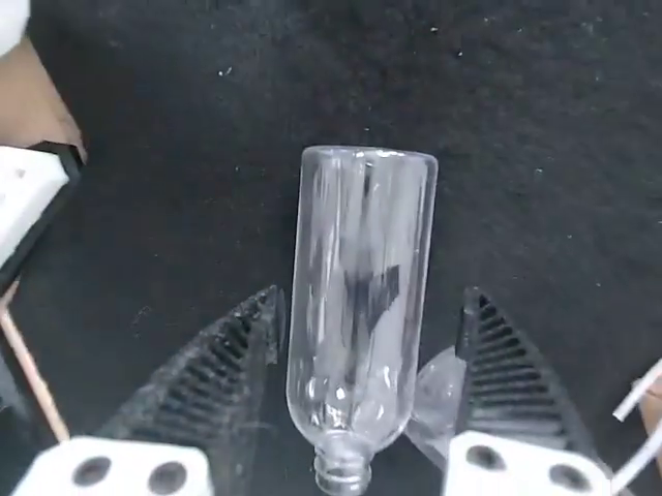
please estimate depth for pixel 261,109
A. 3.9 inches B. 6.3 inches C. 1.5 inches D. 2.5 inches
B. 6.3 inches
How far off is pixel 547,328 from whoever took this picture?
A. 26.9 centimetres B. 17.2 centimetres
B. 17.2 centimetres
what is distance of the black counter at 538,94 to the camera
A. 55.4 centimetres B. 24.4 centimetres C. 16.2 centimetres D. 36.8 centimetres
C. 16.2 centimetres
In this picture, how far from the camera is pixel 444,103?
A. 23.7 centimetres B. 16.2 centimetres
B. 16.2 centimetres
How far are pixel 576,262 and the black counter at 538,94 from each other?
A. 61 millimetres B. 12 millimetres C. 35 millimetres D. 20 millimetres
A. 61 millimetres
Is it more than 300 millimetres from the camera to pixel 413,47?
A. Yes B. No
B. No
